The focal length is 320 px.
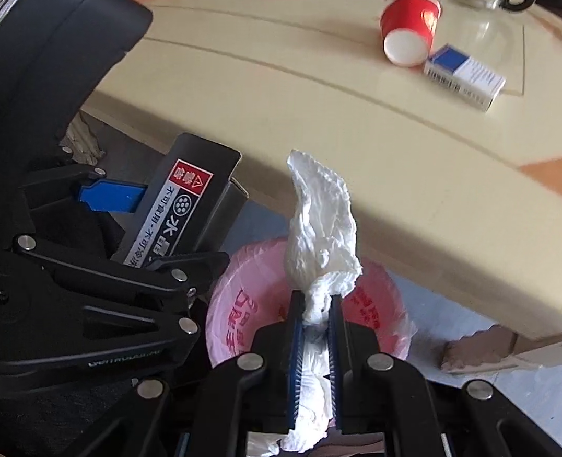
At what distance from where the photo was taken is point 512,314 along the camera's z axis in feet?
0.734

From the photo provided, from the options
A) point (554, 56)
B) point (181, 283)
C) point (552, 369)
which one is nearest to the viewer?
point (181, 283)

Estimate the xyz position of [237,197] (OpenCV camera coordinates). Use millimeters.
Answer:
(-23, -16, 169)

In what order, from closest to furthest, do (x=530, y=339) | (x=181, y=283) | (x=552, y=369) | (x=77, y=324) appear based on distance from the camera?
(x=77, y=324) → (x=181, y=283) → (x=530, y=339) → (x=552, y=369)

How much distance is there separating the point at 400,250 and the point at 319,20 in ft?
1.099

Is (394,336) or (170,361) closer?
(170,361)

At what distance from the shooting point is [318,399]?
0.120 meters

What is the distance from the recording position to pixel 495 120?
0.883 ft

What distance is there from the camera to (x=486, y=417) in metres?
0.050

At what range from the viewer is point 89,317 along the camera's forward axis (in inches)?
3.14

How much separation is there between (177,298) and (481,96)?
0.331 metres

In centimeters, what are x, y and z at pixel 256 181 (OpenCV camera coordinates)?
(-2.3, -4.2, 28.6)

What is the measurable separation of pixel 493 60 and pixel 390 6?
0.165 meters

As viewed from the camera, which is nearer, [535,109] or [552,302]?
[552,302]

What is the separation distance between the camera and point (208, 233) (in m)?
0.159

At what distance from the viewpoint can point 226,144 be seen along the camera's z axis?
279 millimetres

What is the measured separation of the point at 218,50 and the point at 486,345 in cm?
57.2

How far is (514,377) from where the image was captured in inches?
20.68

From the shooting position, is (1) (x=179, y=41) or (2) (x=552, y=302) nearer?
(2) (x=552, y=302)

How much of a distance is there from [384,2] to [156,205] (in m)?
0.476

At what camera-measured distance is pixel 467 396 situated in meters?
0.058

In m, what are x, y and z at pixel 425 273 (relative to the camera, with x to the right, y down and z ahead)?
(0.121, 0.039, 0.249)

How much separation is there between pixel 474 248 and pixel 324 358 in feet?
0.534
